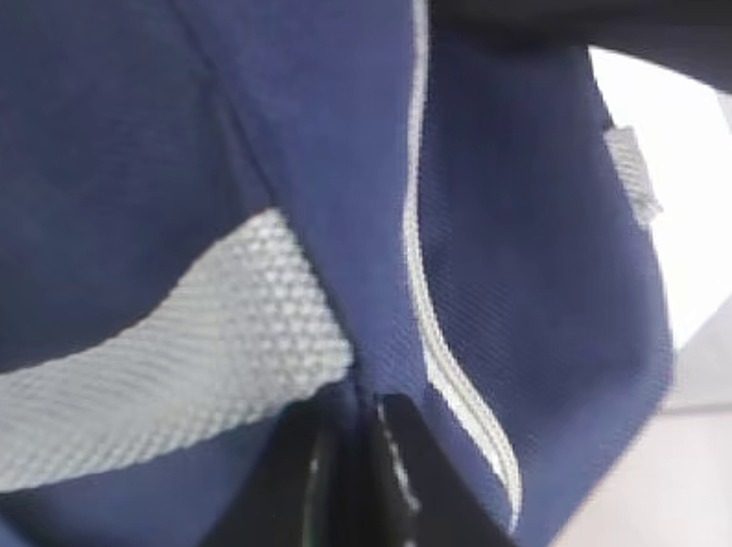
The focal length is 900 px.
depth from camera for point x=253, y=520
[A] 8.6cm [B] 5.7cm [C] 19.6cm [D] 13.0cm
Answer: [A] 8.6cm
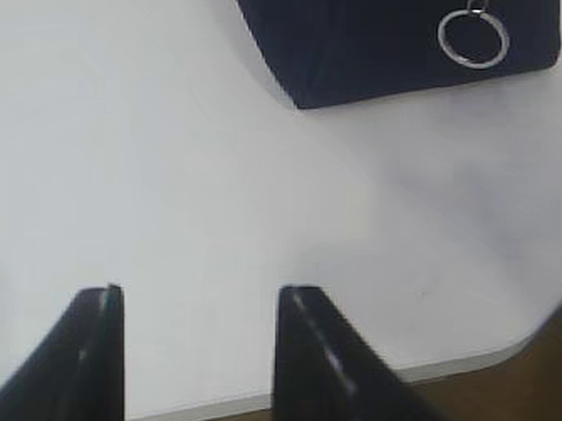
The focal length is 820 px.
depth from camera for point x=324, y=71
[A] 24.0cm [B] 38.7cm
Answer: [B] 38.7cm
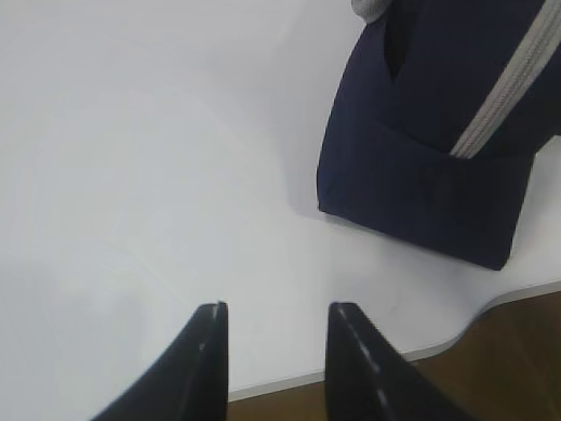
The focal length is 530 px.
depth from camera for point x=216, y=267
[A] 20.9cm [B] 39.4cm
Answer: [B] 39.4cm
